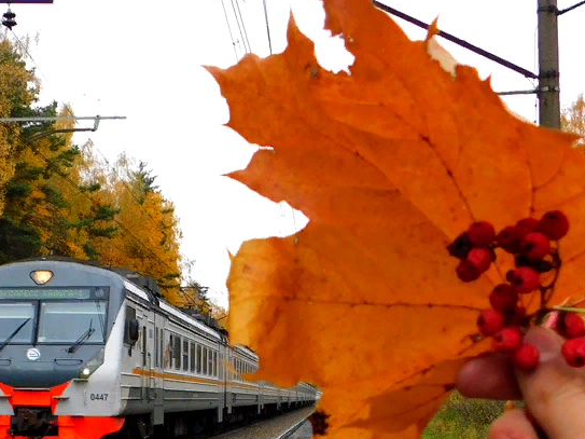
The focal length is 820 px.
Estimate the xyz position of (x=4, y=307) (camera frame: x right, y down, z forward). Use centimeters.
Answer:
(-466, 143, 1294)

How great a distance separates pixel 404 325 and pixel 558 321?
0.18m

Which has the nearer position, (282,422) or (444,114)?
(444,114)

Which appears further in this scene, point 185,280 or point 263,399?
point 185,280

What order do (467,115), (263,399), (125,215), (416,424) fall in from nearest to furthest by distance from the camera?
(467,115) → (416,424) → (263,399) → (125,215)

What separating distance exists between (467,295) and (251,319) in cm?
27

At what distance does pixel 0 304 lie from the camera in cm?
1298

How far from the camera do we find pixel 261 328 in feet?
3.12

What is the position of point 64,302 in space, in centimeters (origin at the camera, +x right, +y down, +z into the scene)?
(-369, 134, 1295)

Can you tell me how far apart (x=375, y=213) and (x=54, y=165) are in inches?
1416

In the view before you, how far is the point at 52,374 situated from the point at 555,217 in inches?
488

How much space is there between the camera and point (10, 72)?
34.0m

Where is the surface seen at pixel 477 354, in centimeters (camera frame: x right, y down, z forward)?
(23, 17, 103)

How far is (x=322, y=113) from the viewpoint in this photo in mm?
901

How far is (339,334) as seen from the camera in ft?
3.30

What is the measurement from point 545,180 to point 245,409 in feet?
102

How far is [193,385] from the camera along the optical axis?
19.1 metres

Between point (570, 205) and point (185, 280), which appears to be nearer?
point (570, 205)

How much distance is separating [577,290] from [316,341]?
1.02ft

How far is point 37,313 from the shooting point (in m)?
12.9

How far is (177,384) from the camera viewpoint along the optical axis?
17.3m

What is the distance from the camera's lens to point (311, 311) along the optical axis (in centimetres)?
99

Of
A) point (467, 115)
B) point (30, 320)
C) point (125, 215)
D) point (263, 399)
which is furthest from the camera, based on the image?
point (125, 215)
